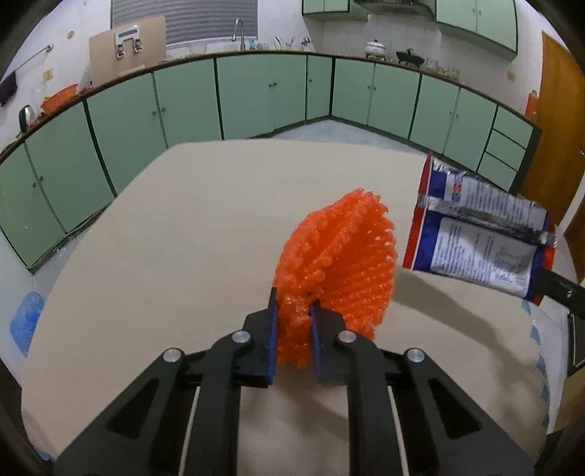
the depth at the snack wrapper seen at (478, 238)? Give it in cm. about 12.0 centimeters
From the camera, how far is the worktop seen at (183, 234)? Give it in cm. about 21.2 centimeters
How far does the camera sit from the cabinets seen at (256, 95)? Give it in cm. about 143.7 centimeters
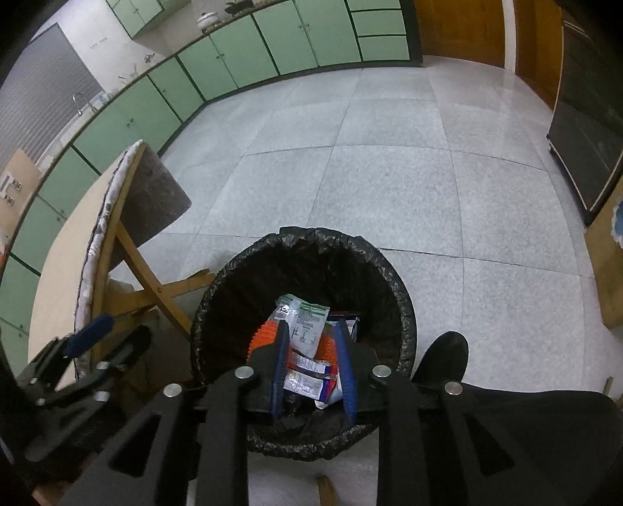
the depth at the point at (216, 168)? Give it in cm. about 114.4 centimeters
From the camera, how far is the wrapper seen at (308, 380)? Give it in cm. about 38.6 centimeters
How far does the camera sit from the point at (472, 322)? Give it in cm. about 48.4 centimeters
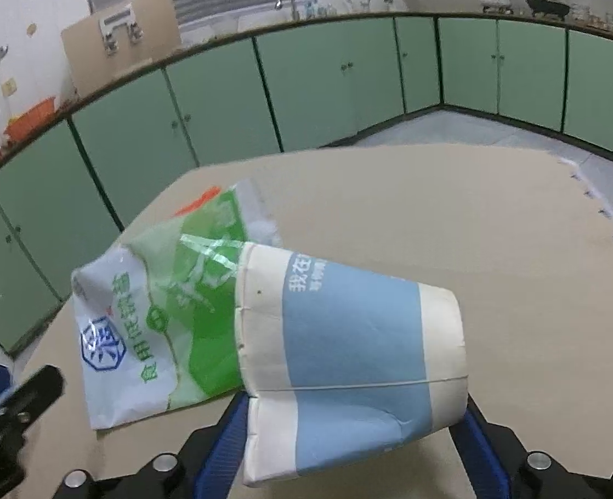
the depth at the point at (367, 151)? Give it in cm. about 40.8 centimeters
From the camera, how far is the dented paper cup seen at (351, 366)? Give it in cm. about 9.5 centimeters
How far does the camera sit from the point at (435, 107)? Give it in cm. about 220.7 centimeters
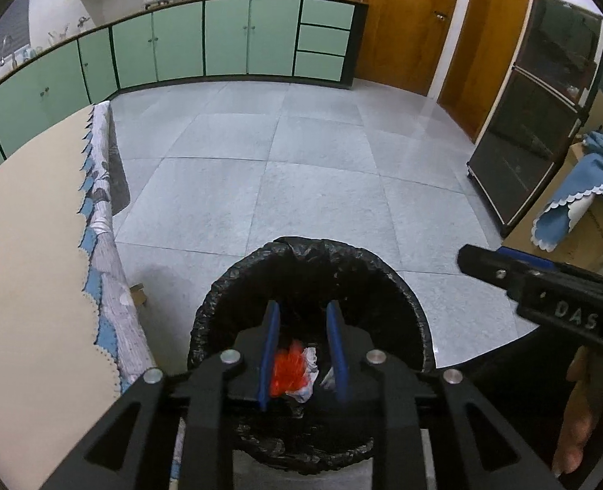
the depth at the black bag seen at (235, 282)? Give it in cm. about 35.8 centimeters
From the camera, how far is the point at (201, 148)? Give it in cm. about 105.3 centimeters
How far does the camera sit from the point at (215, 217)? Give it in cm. about 81.2 centimeters
